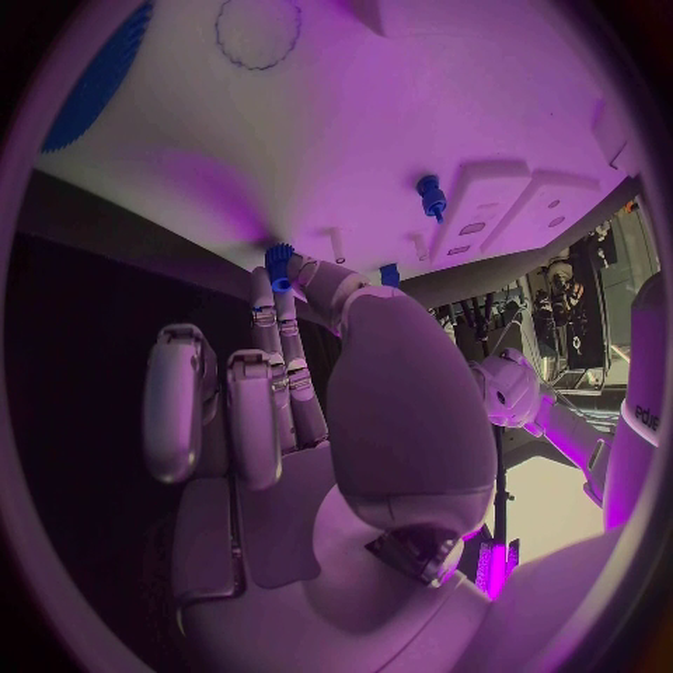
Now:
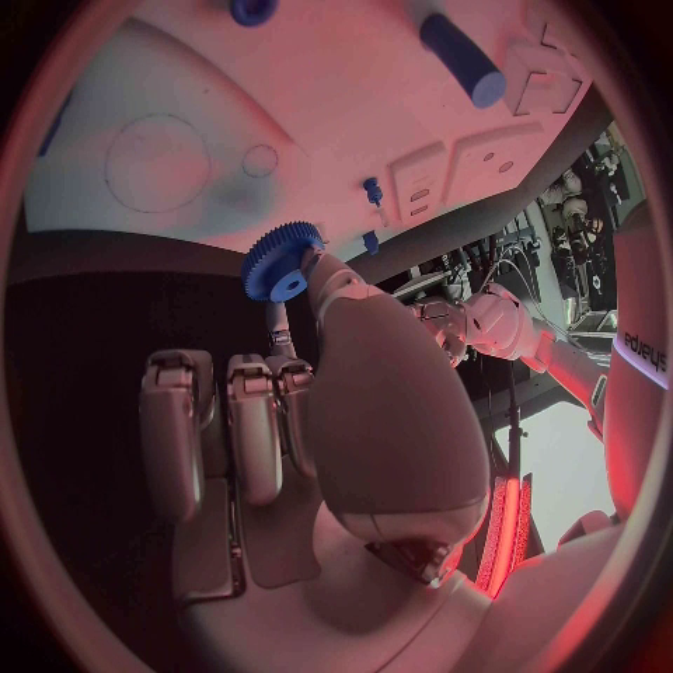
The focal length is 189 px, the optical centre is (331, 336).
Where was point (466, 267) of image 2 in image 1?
[452, 320]
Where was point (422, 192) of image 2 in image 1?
[477, 226]
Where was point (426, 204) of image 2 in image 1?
[470, 244]
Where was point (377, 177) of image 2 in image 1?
[440, 178]
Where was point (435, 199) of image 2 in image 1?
[480, 241]
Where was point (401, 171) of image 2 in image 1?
[477, 182]
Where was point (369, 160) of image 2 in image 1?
[446, 142]
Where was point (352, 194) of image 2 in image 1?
[398, 194]
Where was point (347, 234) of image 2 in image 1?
[362, 260]
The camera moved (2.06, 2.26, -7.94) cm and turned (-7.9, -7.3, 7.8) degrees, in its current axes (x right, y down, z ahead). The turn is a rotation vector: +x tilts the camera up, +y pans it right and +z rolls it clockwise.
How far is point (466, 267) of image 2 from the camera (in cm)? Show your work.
Match in image 1: (452, 320)
Lens distortion: too large to triangulate
Estimated depth ≈ 110.6 cm
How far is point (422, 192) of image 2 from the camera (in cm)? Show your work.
Match in image 1: (477, 226)
Lens distortion: too large to triangulate
Estimated depth ≈ 16.9 cm
